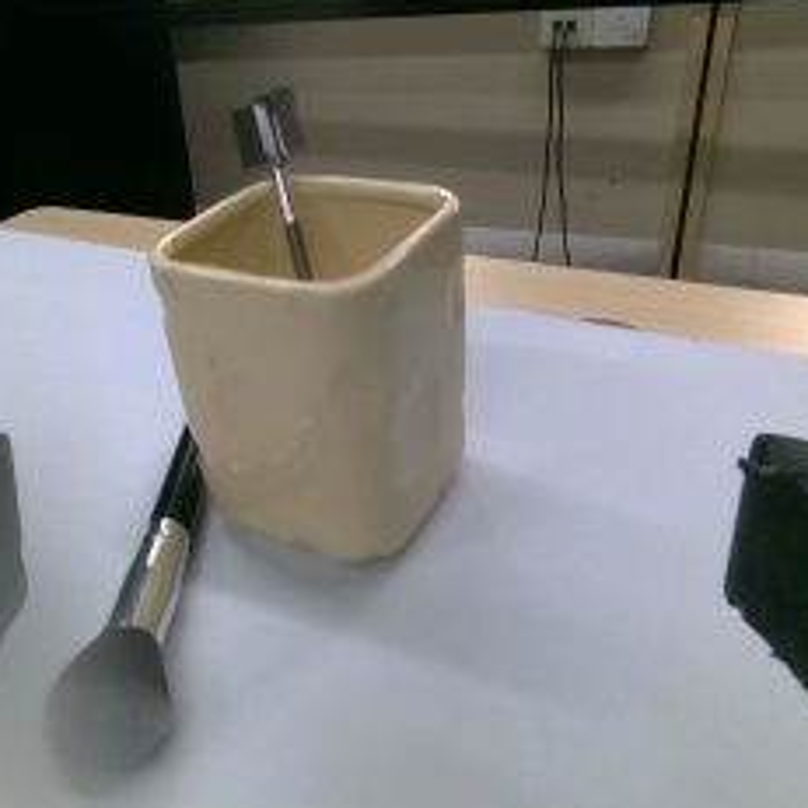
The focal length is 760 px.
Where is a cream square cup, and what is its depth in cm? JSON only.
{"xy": [320, 365], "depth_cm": 21.1}
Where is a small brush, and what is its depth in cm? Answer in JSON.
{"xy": [267, 131], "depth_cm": 26.9}
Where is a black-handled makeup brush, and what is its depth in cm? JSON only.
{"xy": [110, 694], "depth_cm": 20.3}
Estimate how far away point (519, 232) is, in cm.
150.8
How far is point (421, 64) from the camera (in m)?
1.42
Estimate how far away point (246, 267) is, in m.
0.28
